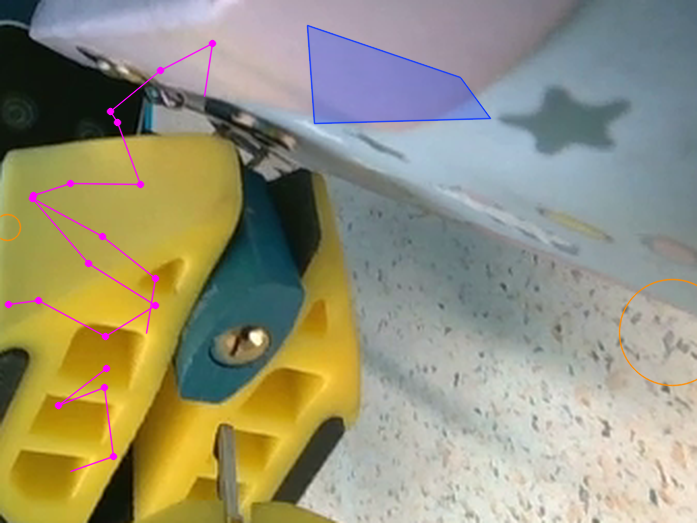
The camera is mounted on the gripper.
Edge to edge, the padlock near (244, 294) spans 0.012 m.
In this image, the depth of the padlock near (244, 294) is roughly 0.103 m.
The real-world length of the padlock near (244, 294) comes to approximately 0.028 m.
